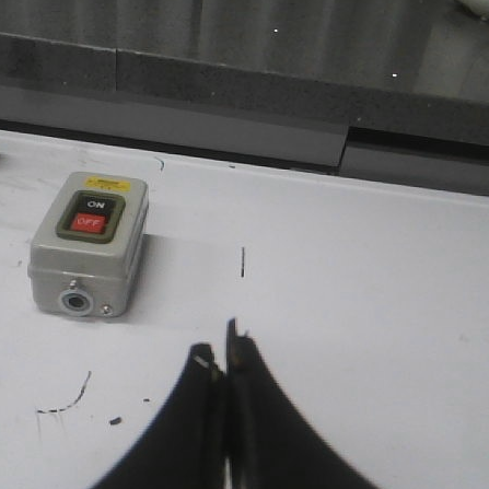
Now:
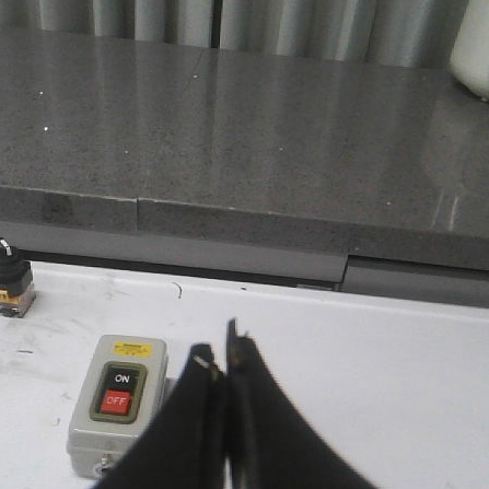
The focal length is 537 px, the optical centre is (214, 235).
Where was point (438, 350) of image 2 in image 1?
[443, 227]
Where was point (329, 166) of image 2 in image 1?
[329, 47]
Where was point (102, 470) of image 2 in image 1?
[69, 301]
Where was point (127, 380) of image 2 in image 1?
[102, 206]
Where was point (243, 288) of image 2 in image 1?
[232, 166]
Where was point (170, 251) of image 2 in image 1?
[151, 122]
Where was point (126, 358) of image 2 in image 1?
[101, 189]
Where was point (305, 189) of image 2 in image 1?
[304, 59]
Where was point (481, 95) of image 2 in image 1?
[482, 13]
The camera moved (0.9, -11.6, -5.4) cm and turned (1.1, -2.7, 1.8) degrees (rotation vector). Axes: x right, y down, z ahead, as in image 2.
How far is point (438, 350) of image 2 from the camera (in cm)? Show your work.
Match in image 1: (443, 227)
Lens distortion: small
Corrected for the turn = (443, 227) rotated by (-1.1, 2.7, -1.8) degrees = (473, 230)
Shift in y = 230 - 350 = -120 px
Pixels from centre = 230 - 235 = -5 px
Depth = (focal length · move down - pixels from centre · move ahead) / shift = (537 · (-11.6) - (-5) · (-5.4)) / (-120) = (-6229.2 - 27) / (-120) = -6256.2 / (-120) = 52.1 cm
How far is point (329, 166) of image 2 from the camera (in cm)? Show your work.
Match in image 1: (329, 47)
Lens distortion: small
Corrected for the turn = (329, 47) rotated by (-1.1, 2.7, -1.8) degrees = (349, 53)
Shift in y = 53 - 166 = -113 px
Pixels from centre = 53 - 235 = -182 px
Depth = (focal length · move down - pixels from centre · move ahead) / shift = (537 · (-11.6) - (-182) · (-5.4)) / (-113) = (-6229.2 - 982.8) / (-113) = -7212 / (-113) = 63.8 cm
